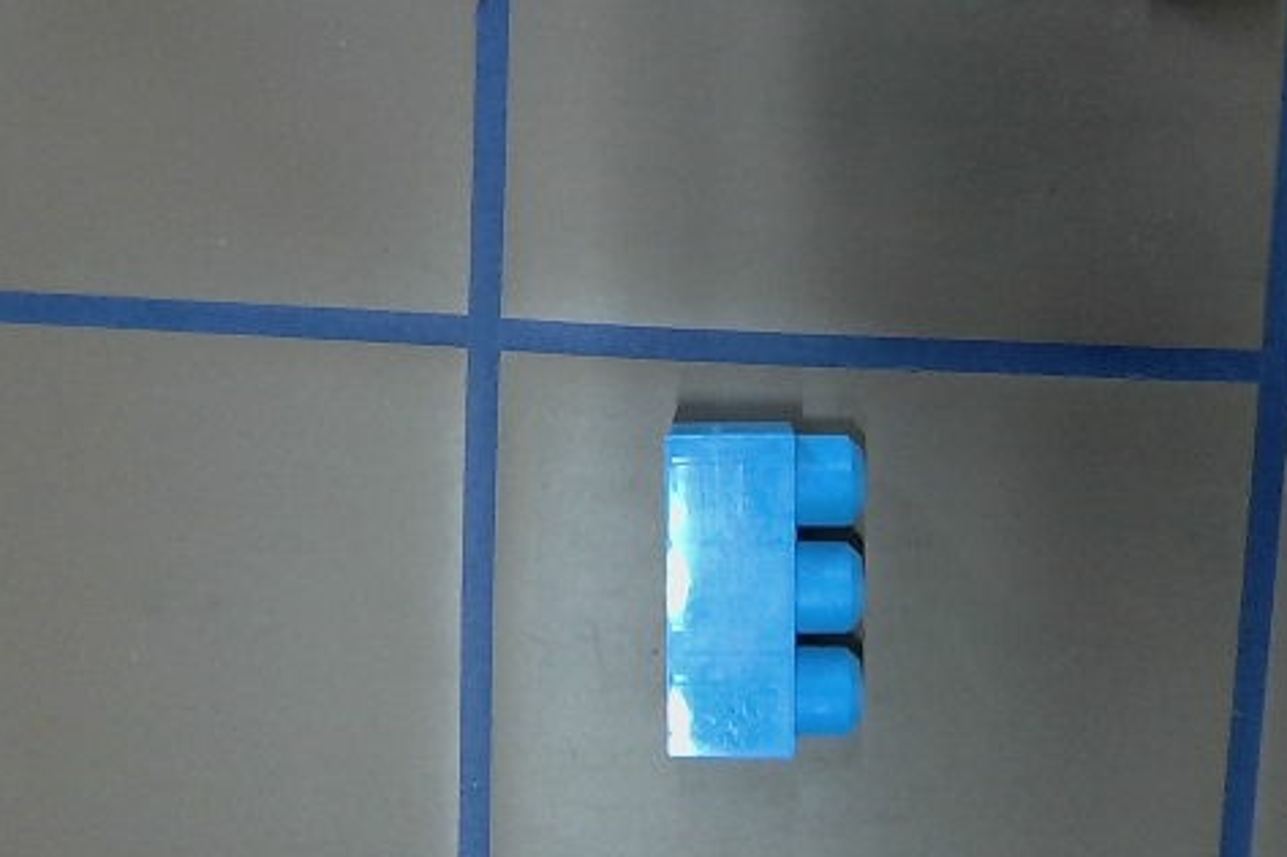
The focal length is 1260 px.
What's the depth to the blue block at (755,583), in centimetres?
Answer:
36.1 cm
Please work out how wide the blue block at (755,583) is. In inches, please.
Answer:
2.2 in
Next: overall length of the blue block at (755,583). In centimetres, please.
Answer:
9.7 cm
